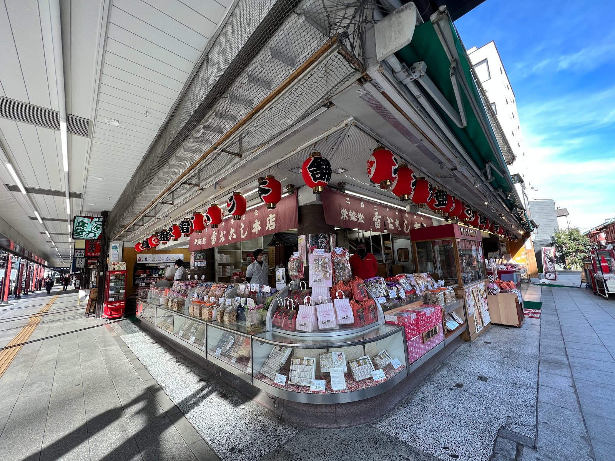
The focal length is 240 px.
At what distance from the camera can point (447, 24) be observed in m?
1.89

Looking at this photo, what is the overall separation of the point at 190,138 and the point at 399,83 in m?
2.65

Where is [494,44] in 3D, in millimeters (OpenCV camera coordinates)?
(11474, -11403, 14875)

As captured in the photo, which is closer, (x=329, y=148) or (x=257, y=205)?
(x=329, y=148)

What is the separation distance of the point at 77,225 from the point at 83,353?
17.6 feet

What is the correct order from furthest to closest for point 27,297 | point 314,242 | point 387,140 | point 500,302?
1. point 27,297
2. point 500,302
3. point 314,242
4. point 387,140

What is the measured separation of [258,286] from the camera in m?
3.96

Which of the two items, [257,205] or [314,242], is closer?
[314,242]

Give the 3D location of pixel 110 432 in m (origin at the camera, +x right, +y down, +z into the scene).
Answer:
(-2.22, 2.28, 2.73)

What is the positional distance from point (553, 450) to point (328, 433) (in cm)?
205

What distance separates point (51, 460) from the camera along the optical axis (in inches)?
93.0

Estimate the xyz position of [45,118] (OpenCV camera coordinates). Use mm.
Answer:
(-4086, -1754, 3781)

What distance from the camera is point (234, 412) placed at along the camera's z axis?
299cm

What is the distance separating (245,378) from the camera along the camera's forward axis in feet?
9.67

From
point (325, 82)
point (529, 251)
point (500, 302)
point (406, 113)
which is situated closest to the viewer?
point (325, 82)

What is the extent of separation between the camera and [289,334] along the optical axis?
115 inches

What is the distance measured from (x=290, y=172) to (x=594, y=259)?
1392 centimetres

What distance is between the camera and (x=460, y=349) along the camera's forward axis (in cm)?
460

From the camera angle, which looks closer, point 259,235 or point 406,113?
point 406,113

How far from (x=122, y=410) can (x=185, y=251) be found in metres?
11.4

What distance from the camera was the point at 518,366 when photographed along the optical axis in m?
3.89

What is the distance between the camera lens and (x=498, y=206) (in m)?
7.79

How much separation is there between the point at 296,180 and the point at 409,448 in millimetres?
4363
